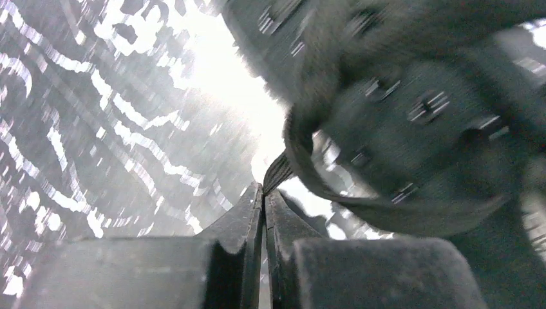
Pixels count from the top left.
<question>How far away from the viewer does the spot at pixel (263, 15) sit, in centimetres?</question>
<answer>10.8 centimetres</answer>
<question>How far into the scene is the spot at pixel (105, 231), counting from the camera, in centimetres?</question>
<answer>17.4 centimetres</answer>
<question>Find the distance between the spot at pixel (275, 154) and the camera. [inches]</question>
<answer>6.0 inches</answer>
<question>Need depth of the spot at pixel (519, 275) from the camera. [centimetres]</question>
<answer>9.4 centimetres</answer>
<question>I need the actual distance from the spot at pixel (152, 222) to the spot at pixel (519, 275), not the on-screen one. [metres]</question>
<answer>0.172 metres</answer>
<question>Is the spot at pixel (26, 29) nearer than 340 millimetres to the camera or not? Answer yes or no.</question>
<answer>Yes</answer>
